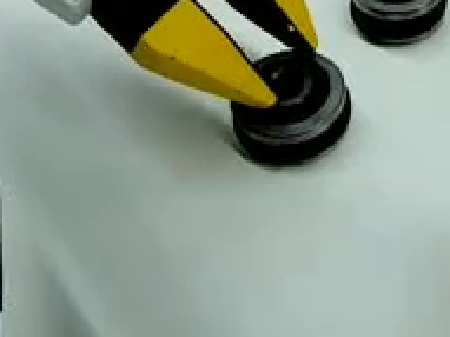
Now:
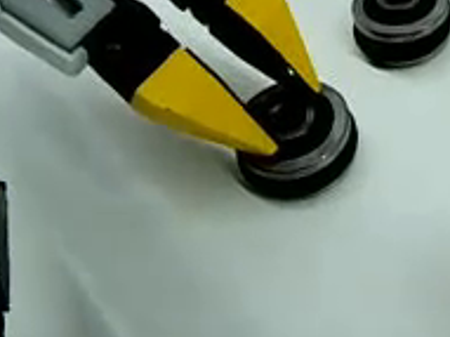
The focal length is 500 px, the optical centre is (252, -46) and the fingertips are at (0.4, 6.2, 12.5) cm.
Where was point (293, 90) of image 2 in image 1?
[292, 54]
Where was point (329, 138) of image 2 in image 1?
[324, 107]
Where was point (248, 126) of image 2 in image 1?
[251, 79]
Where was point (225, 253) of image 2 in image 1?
[214, 220]
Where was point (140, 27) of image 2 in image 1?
out of view
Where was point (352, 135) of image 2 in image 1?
[346, 106]
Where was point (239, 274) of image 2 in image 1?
[229, 240]
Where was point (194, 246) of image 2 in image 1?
[183, 212]
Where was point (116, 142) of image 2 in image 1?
[108, 105]
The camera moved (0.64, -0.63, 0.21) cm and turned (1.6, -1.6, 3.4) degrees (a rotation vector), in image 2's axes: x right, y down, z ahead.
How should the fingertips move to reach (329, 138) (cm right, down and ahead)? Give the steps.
Same point in image 1: (324, 107)
Lens distortion: significant, but it mostly cancels in the depth
With the camera's turn undone = (324, 107) rotated by (-1.6, 1.6, -3.4) degrees = (349, 118)
Disparity in x = 349 - 329 = 20 px
Pixels from centre = 349 - 252 = 97 px
Depth = (focal length * move right - pixels from centre * move ahead) / disparity = (500 * 0.64 - 97 * 0.21) / 20 = (320 - 20.37) / 20 = 299.63 / 20 = 15.0 cm
Right of the camera ~ 2.4 cm
Down from the camera ~ 5.8 cm
From the fingertips = (right, down, depth) - fingertips = (2.4, 5.8, 15.0) - (0.4, 6.2, 12.5) = (2.0, -0.4, 2.5) cm
Between the fingers? no
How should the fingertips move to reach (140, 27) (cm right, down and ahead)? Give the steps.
Same point in image 1: out of view, so can't triangulate
Depth ~ 14.7 cm
Right of the camera = (x - centre x) * depth / focal length = (140 - 252) * 14.7 / 500 = -3.3 cm
Down from the camera = (y - centre y) * depth / focal length = (27 - (-46)) * 14.7 / 500 = 2.1 cm
From the fingertips = (right, down, depth) - fingertips = (-3.3, 2.1, 14.7) - (0.4, 6.2, 12.5) = (-3.7, -4.1, 2.2) cm
Between the fingers? no
